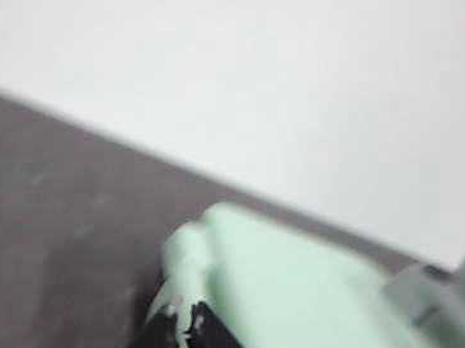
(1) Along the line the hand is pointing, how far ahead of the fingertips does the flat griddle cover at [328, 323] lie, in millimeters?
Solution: Approx. 186 mm
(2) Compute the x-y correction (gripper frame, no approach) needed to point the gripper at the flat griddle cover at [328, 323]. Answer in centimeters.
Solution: Right: 8 cm, then down: 13 cm
